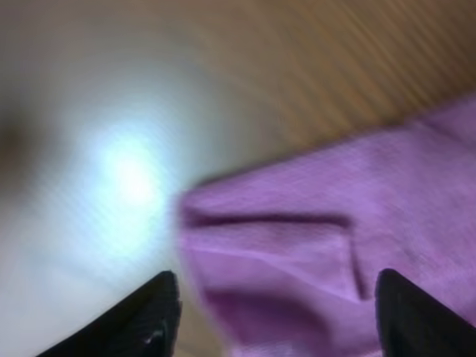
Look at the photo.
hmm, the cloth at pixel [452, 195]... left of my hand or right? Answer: Right
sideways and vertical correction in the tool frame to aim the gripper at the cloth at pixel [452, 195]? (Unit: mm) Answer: 129 millimetres to the right, then 39 millimetres down
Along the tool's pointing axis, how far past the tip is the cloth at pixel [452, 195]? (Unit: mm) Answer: 136 millimetres
